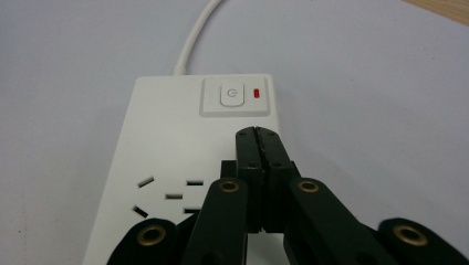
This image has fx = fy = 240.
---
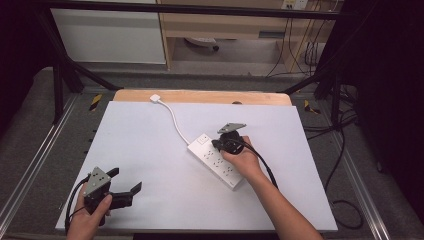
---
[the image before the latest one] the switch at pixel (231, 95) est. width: 13 millimeters
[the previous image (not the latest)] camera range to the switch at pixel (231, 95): 135 millimeters
